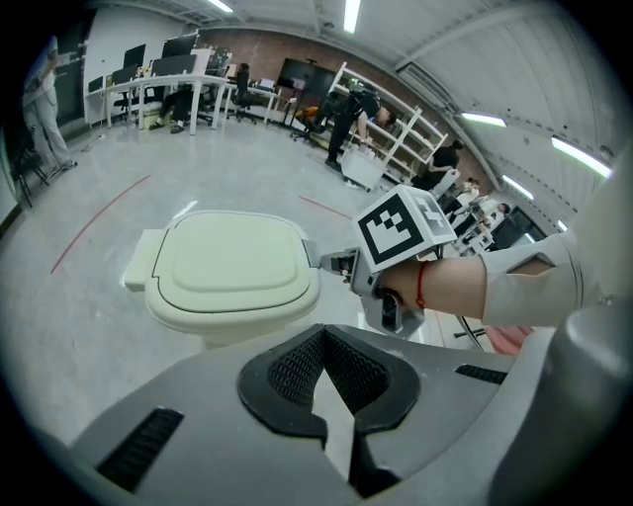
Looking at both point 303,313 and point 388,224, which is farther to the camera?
point 303,313

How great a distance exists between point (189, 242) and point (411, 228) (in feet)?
0.96

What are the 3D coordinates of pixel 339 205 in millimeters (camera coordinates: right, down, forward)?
(191, -444, 1360)

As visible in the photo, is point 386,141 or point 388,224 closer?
point 388,224

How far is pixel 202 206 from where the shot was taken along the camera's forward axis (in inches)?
27.75

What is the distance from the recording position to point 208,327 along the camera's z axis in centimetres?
14.6

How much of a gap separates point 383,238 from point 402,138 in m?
4.27

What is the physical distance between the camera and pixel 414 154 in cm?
296.3

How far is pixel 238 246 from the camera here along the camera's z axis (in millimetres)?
226

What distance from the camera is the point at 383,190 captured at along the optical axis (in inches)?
102.15

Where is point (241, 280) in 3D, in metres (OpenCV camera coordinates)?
(-0.109, 0.039, 0.194)

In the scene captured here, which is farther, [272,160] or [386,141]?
[386,141]

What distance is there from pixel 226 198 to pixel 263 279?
0.88 metres

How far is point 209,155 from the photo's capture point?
1063 millimetres

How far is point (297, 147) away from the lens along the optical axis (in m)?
2.18

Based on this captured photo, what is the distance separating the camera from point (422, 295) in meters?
0.14

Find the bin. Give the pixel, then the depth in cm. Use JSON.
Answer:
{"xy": [229, 262], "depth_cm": 20.3}

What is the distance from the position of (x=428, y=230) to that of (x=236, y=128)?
304.4cm
